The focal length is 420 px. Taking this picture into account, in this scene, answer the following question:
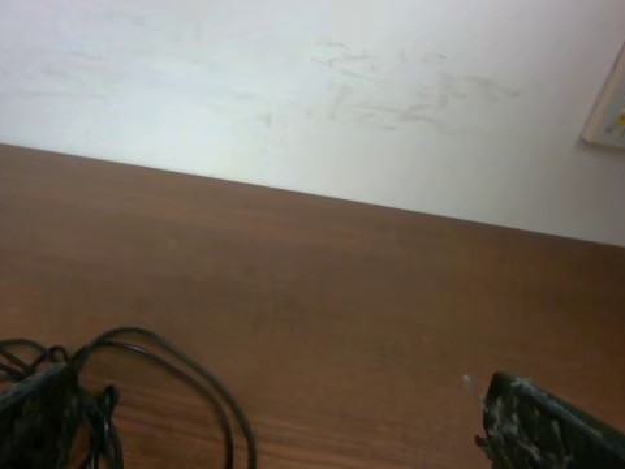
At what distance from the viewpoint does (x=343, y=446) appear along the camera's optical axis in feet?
0.909

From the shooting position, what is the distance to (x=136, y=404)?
0.904 feet

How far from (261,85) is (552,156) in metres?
0.406

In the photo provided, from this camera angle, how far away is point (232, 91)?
57.0 centimetres

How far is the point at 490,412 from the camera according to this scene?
9.6cm

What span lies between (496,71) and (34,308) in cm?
57.0

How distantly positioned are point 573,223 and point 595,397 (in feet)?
1.140

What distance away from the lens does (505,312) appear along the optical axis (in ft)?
1.457

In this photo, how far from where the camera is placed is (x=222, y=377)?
308 millimetres

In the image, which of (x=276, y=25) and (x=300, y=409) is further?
(x=276, y=25)

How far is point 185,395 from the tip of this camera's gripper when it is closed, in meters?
0.224

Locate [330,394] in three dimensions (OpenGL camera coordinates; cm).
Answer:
(1.2, -11.7, -31.2)

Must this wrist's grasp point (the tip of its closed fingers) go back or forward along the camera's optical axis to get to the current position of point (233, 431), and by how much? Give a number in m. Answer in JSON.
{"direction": "forward", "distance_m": 0.177}

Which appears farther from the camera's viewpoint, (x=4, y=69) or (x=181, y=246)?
(x=4, y=69)

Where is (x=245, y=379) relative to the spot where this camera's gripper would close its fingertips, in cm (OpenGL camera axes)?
(-4.4, -7.3, -21.6)

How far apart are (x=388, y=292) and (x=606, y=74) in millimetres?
392

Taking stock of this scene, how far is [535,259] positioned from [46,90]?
2.332 ft

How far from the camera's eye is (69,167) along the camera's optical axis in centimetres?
58.1

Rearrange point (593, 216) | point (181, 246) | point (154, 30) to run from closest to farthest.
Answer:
point (181, 246) < point (154, 30) < point (593, 216)

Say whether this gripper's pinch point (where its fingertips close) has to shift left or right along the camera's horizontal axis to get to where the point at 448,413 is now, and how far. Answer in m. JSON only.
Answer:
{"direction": "right", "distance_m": 0.106}

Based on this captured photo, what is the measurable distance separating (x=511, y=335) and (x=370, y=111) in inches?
12.86

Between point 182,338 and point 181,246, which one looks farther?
point 181,246

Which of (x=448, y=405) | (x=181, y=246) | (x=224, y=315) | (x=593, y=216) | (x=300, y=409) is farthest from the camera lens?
(x=593, y=216)

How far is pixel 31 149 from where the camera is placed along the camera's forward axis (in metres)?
0.620

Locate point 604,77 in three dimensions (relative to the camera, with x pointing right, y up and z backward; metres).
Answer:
(0.359, 0.193, -0.538)

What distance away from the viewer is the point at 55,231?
0.438 meters

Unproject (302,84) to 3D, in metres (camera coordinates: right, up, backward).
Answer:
(-0.014, 0.200, -0.561)
